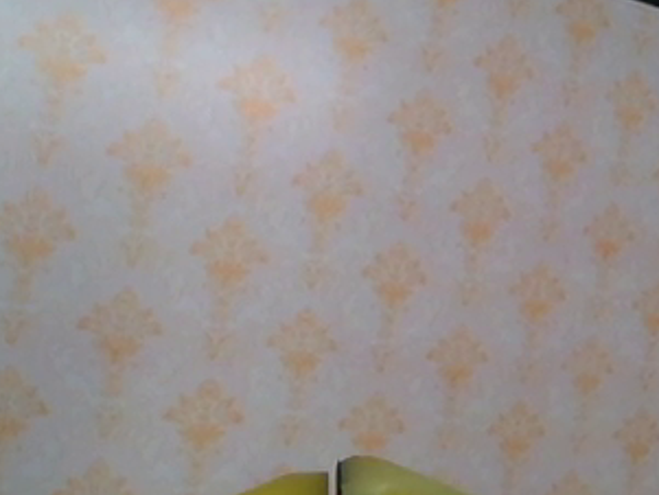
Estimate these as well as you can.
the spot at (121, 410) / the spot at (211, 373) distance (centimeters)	7.0
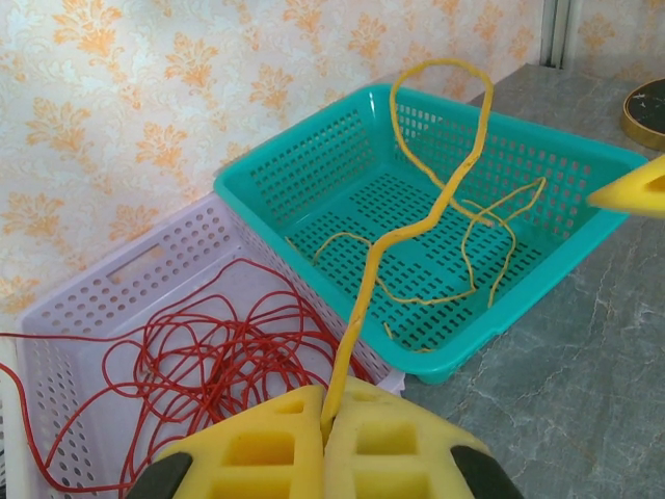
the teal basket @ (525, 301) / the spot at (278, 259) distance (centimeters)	21.3
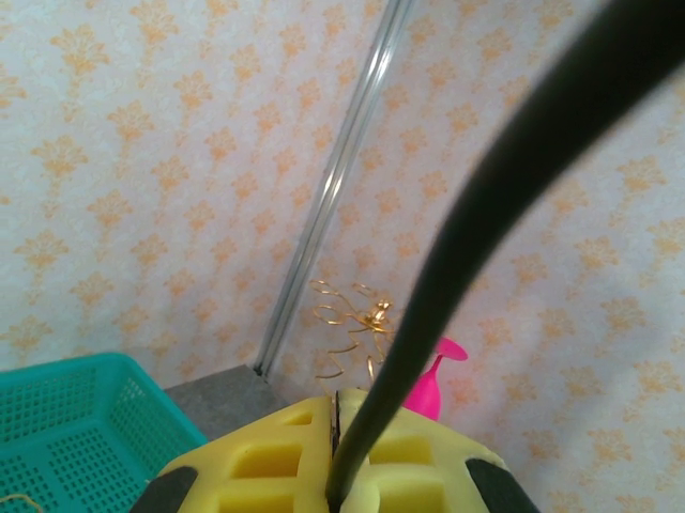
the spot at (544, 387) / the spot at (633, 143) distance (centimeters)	38.5
